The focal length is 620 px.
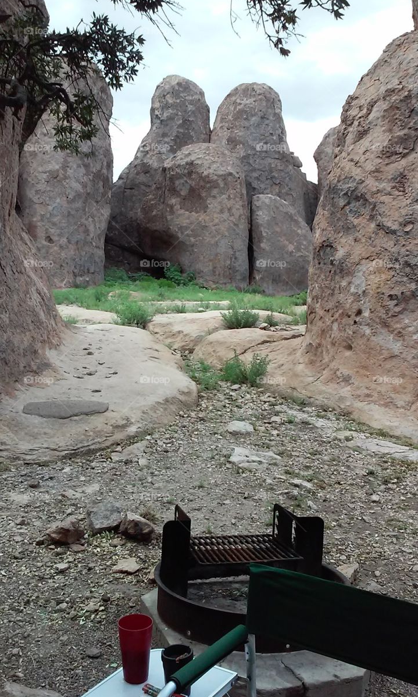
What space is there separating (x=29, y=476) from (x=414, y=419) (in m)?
3.77

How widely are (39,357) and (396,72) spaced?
5.25m

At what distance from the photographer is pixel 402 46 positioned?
7413 millimetres

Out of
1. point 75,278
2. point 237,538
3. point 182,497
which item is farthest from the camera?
point 75,278

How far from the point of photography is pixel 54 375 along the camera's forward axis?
22.2 ft

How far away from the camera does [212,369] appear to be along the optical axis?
8400mm

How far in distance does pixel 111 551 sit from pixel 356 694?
67.4 inches

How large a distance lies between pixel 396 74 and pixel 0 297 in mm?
5146

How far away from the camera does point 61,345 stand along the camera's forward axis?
297 inches

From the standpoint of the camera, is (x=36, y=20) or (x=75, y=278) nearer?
(x=36, y=20)

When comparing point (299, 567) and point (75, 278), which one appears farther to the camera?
point (75, 278)

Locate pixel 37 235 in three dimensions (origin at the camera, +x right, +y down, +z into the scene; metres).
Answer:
(-4.64, -3.07, 16.73)

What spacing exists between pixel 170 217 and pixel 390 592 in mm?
17216

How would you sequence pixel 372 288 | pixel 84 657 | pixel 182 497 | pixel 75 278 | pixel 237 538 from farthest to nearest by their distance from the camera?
1. pixel 75 278
2. pixel 372 288
3. pixel 182 497
4. pixel 237 538
5. pixel 84 657

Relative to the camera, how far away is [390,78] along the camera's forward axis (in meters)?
7.30

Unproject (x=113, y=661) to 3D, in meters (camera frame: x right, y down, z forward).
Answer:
(-0.43, 1.41, 2.79)

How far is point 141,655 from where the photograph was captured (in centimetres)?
205

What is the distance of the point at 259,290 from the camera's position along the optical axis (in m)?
19.3

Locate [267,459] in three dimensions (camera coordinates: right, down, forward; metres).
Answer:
(0.53, 1.00, 5.62)

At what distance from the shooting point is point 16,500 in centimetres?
450

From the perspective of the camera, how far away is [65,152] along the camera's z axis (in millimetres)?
16962

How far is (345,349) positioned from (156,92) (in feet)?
60.3
